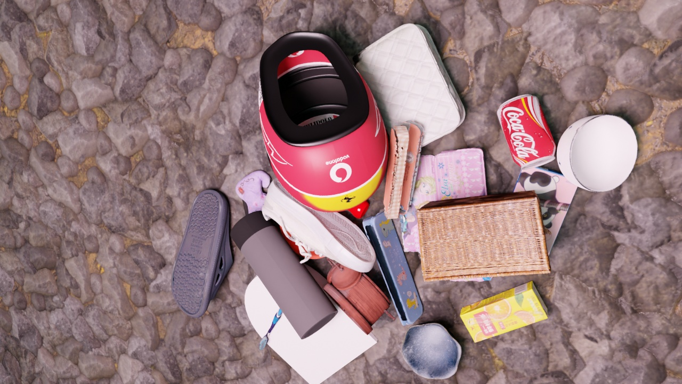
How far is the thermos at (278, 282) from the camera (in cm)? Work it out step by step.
Edges: (243, 216), (321, 327)
True size across the view: about 25.3 cm
Apparent size = sqrt((321 - 243)^2 + (327 - 216)^2) = 136 px
Focal length: about 490 px
Depth = focal length * true size / apparent size = 490 * 25.3 / 136 = 91.2 cm
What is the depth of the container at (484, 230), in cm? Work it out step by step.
Edges: (419, 242), (544, 231)
True size across the view: about 19.7 cm
Apparent size = sqrt((544 - 419)^2 + (242 - 231)^2) = 125 px
Depth = focal length * true size / apparent size = 490 * 19.7 / 125 = 77.2 cm
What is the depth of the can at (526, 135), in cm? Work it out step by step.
Edges: (515, 97), (540, 166)
True size across the view: about 11.4 cm
Apparent size = sqrt((540 - 515)^2 + (166 - 97)^2) = 73 px
Depth = focal length * true size / apparent size = 490 * 11.4 / 73 = 76.5 cm
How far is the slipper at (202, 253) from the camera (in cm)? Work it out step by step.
Edges: (225, 194), (188, 316)
True size across the view: about 27.1 cm
Apparent size = sqrt((225 - 188)^2 + (316 - 194)^2) = 127 px
Depth = focal length * true size / apparent size = 490 * 27.1 / 127 = 104.6 cm
